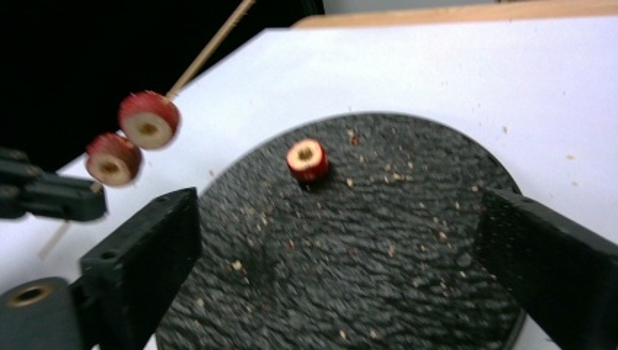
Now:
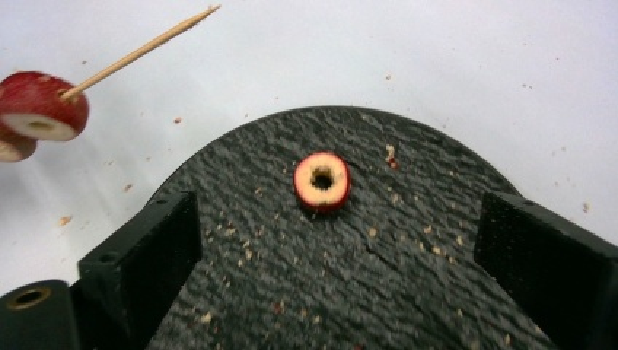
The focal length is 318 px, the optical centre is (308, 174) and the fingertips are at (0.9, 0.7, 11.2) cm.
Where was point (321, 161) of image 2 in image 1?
[303, 145]
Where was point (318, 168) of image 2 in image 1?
[301, 148]
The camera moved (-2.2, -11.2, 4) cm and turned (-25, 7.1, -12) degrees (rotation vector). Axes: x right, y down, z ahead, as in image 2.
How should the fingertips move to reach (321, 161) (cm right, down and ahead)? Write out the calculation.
In image 1: (303, 145)
Lens distortion: small
With the camera's turn undone = (303, 145) rotated by (25, -7.1, 12) degrees = (283, -16)
Shift in y = -16 - 161 = -177 px
Pixels from centre = -16 - 174 = -190 px
Depth = (focal length × move down - pixels from centre × move ahead) / shift = (318 × (-11.2) - (-190) × 4) / (-177) = (-3561.6 - (-760)) / (-177) = -2801.6 / (-177) = 15.8 cm
Right of the camera = (x - centre x) × depth / focal length = (321 - 308) × 15.8 / 318 = 0.6 cm
Down from the camera = (y - centre y) × depth / focal length = (161 - 174) × 15.8 / 318 = -0.6 cm
From the fingertips = (right, down, depth) - fingertips = (0.6, -0.6, 15.8) - (0.9, 0.7, 11.2) = (-0.3, -1.3, 4.6) cm
Would the fingertips close on that exact spot? no
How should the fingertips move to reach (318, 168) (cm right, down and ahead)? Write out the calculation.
In image 1: (301, 148)
Lens distortion: small
With the camera's turn undone = (301, 148) rotated by (25, -7.1, 12) degrees = (280, -13)
Shift in y = -13 - 168 = -181 px
Pixels from centre = -13 - 174 = -187 px
Depth = (focal length × move down - pixels from centre × move ahead) / shift = (318 × (-11.2) - (-187) × 4) / (-181) = (-3561.6 - (-748)) / (-181) = -2813.6 / (-181) = 15.5 cm
Right of the camera = (x - centre x) × depth / focal length = (318 - 308) × 15.5 / 318 = 0.5 cm
Down from the camera = (y - centre y) × depth / focal length = (168 - 174) × 15.5 / 318 = -0.3 cm
From the fingertips = (right, down, depth) - fingertips = (0.5, -0.3, 15.5) - (0.9, 0.7, 11.2) = (-0.4, -1.0, 4.3) cm
Would the fingertips close on that exact spot? no
